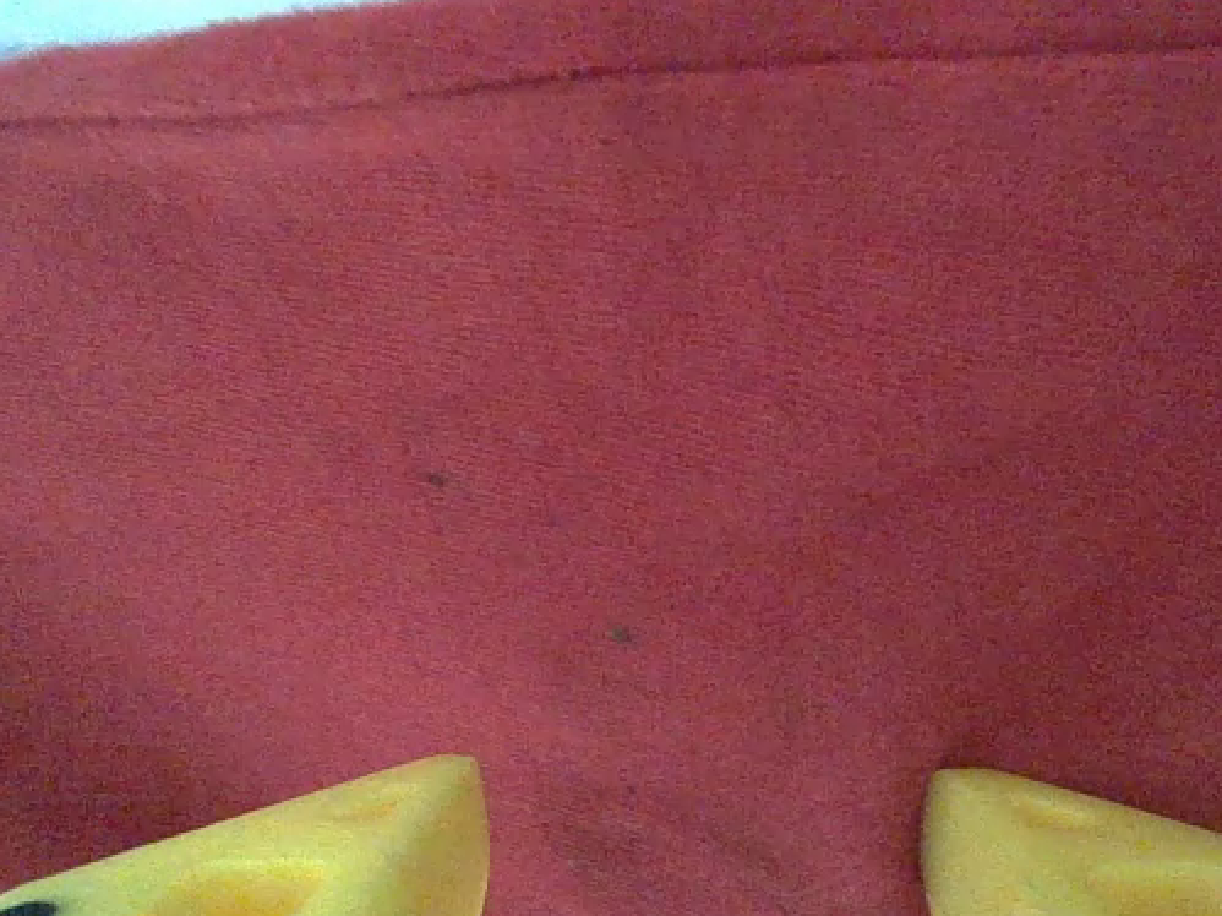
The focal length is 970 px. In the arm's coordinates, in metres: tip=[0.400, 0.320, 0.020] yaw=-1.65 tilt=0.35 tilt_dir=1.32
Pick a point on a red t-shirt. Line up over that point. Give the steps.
Red t-shirt: at (706, 383)
Where the gripper would land: (721, 787)
Offset right in the picture ≈ -0.001 m
Offset up in the picture ≈ 0.042 m
Picture right, in the arm's axes = (cos(yaw), sin(yaw)) = (cos(-1.65), sin(-1.65)) = (-0.079, -0.997)
Picture up, in the arm's axes = (-sin(yaw), cos(yaw)) = (0.997, -0.079)
Move = offset right × picture right + offset up × picture up = -0.001 × (-0.079, -0.997) + 0.042 × (0.997, -0.079) = (0.042, -0.002) m
New position = tip + move = (0.400, 0.320) + (0.042, -0.002) = (0.442, 0.318) m
Length of the move = √(0.042² + (-0.002)²) = 0.042 m
Already lined up (within 0.02 m)? 0.042 ≥ 0.02, so no
